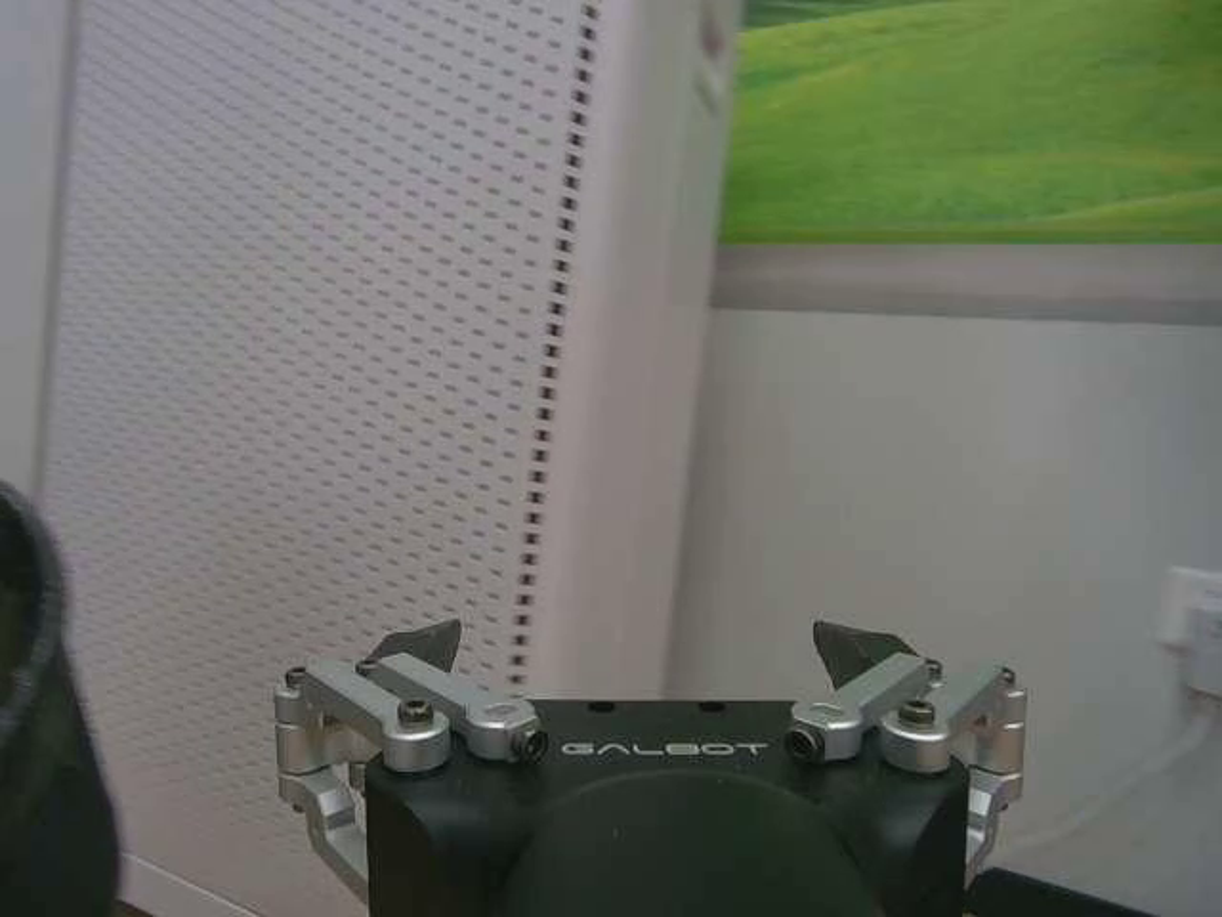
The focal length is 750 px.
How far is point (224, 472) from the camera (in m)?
0.618
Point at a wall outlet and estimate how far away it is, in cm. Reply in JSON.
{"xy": [1190, 591], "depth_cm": 78.9}
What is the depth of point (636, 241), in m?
0.536
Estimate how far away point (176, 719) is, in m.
0.642
